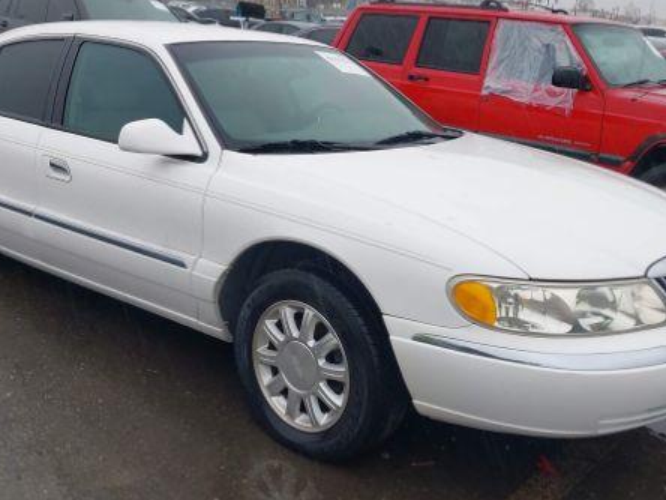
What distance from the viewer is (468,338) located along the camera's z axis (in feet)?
8.62

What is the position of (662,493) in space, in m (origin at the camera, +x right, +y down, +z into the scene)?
(1.21, 0.89, 3.05)

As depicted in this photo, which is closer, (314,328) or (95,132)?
(314,328)

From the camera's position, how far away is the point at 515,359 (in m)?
2.56

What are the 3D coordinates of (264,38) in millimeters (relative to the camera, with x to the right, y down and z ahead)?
(-365, -1131, 4253)

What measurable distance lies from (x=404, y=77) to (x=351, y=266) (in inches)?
177

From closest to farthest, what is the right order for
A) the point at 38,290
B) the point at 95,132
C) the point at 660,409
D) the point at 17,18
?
the point at 660,409 < the point at 95,132 < the point at 38,290 < the point at 17,18

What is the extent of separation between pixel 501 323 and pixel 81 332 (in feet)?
7.67

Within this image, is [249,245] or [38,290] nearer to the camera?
[249,245]

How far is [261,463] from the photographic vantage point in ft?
10.00

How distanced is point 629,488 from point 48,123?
312 cm

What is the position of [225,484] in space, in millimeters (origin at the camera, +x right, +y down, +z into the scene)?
(-383, 833, 2905)

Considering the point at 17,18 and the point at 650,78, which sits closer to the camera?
the point at 650,78

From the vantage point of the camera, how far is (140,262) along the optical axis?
354 cm

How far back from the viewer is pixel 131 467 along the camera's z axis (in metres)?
2.96

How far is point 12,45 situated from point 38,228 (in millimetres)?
1205

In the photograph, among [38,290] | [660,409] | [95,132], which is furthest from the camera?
[38,290]

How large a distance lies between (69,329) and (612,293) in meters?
2.68

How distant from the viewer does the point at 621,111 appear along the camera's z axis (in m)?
6.00

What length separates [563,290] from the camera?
8.64 feet

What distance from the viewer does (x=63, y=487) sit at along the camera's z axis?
282 centimetres

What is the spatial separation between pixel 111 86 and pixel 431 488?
238 cm

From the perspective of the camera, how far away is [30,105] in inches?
164
